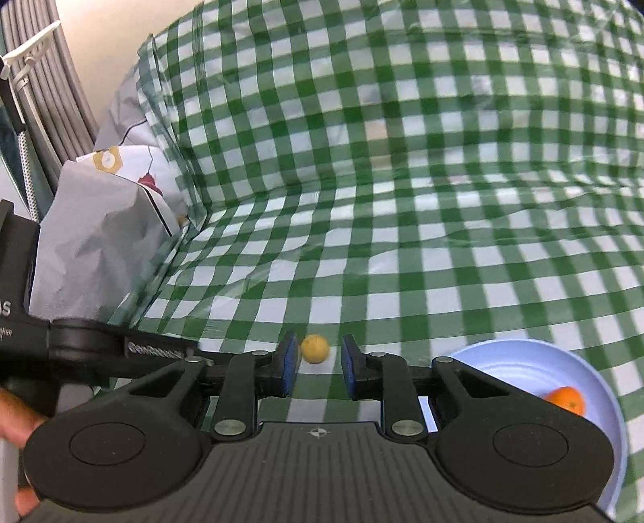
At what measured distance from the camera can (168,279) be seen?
16.76 inches

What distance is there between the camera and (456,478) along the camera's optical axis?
3.9cm

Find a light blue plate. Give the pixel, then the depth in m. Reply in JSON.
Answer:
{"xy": [523, 362], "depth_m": 0.195}

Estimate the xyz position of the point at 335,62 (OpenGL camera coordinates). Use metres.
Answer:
(0.024, 0.311, -0.374)

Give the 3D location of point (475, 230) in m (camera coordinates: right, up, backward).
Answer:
(0.194, 0.049, -0.336)

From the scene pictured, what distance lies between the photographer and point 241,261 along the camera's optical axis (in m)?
0.402

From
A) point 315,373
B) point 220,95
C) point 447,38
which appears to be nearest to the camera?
point 315,373

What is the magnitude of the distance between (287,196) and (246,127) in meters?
0.142

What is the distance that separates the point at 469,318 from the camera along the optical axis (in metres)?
0.256

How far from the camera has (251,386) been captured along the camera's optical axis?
3.04 inches

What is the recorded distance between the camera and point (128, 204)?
1.255ft

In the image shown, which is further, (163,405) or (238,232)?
(238,232)

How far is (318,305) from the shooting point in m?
0.321

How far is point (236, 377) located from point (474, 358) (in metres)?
0.198

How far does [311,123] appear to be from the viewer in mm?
442

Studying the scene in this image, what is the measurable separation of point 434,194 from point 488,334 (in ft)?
0.781

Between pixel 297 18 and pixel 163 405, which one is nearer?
pixel 163 405

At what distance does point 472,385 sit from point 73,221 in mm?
468
